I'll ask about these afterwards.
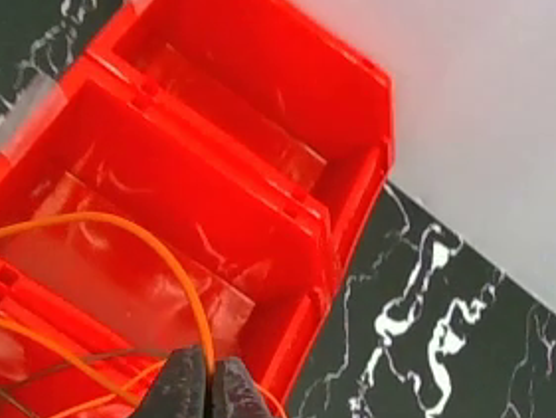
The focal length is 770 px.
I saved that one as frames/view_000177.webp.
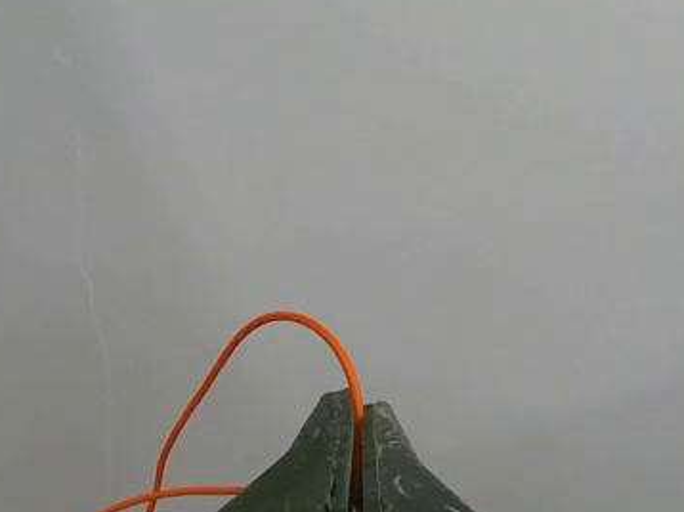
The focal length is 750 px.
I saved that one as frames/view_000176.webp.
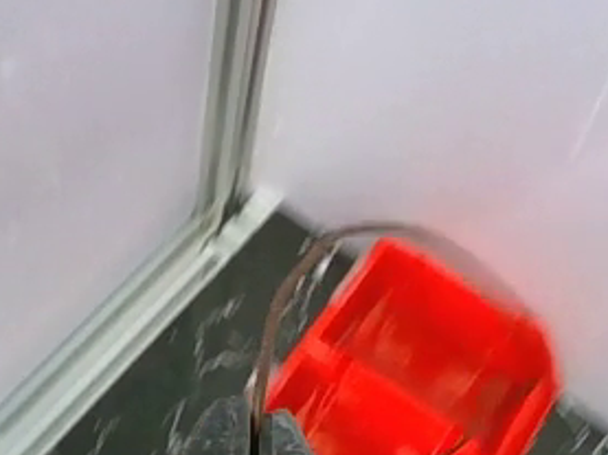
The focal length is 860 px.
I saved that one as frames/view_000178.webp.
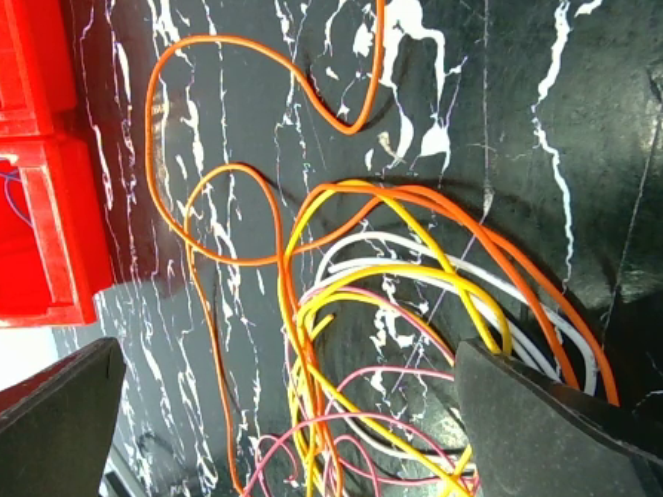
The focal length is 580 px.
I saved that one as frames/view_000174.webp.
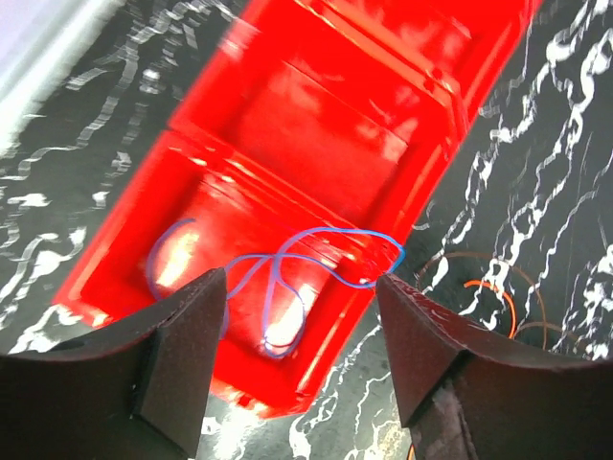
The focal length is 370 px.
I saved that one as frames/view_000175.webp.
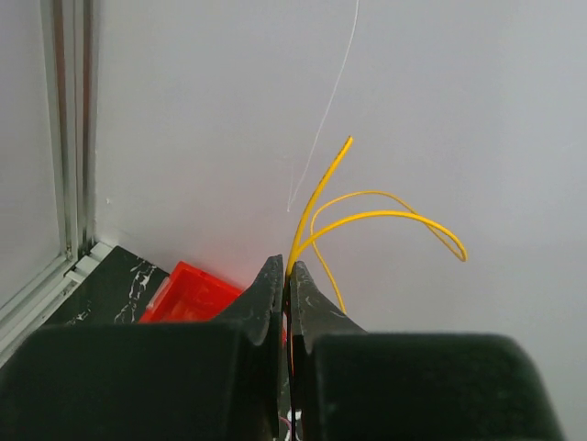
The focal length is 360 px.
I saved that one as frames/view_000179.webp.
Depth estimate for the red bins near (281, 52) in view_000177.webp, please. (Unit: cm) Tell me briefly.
That's 46.5 cm.
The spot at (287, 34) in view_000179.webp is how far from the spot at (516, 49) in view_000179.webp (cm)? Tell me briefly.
My estimate is 15.4 cm.
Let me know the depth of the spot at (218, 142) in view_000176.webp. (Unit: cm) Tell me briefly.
Its depth is about 54.0 cm.
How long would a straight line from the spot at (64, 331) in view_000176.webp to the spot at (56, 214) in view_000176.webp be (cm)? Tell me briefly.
About 9.5 cm apart.
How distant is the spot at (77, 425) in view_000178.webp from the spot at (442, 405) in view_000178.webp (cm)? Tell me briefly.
Around 28.1 cm.
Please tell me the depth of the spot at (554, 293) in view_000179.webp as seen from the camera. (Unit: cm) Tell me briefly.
Roughly 34.1 cm from the viewpoint.
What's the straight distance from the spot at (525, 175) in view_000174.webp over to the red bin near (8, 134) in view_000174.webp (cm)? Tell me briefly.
Roughly 29.1 cm in a straight line.
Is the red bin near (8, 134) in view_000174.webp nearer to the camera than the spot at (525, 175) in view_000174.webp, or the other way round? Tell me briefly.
The spot at (525, 175) in view_000174.webp is nearer the lens.
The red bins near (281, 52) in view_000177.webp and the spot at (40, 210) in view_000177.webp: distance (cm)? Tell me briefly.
Roughly 17.0 cm in a straight line.
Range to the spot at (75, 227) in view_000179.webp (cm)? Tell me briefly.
Close to 47.4 cm.
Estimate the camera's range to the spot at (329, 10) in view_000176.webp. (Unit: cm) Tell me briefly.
About 51.1 cm.
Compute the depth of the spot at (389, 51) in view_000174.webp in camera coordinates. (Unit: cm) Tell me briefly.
About 14.7 cm.
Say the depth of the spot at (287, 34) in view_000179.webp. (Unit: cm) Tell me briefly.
About 26.1 cm from the camera.
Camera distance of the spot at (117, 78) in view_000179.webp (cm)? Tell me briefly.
About 33.1 cm.
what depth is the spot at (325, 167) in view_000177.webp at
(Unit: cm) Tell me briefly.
That's 50.5 cm.
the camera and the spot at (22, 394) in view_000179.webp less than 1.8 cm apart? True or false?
false
